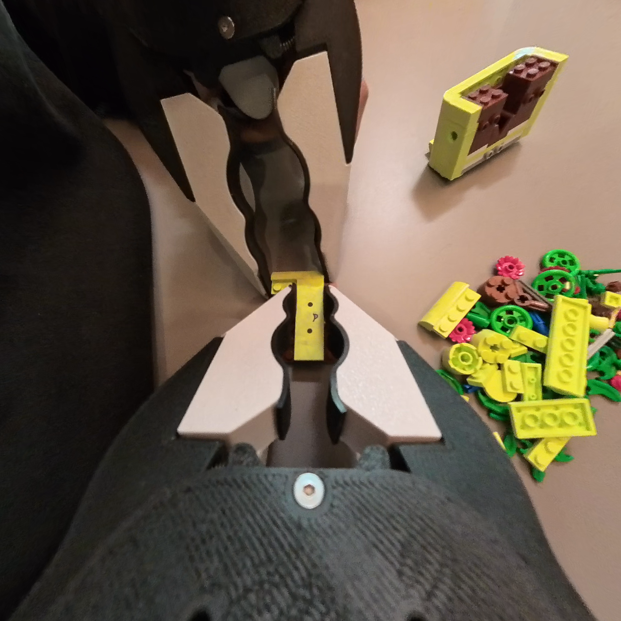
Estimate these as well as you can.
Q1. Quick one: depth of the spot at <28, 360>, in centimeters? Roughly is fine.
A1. Roughly 11 centimeters from the viewpoint.

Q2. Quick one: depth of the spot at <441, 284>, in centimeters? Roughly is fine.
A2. Roughly 16 centimeters from the viewpoint.

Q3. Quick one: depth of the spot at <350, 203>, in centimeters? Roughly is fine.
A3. Roughly 18 centimeters from the viewpoint.

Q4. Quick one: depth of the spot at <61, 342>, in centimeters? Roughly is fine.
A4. Roughly 12 centimeters from the viewpoint.

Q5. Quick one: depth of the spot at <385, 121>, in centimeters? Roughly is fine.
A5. Roughly 20 centimeters from the viewpoint.

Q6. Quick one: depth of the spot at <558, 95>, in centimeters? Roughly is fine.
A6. Roughly 19 centimeters from the viewpoint.

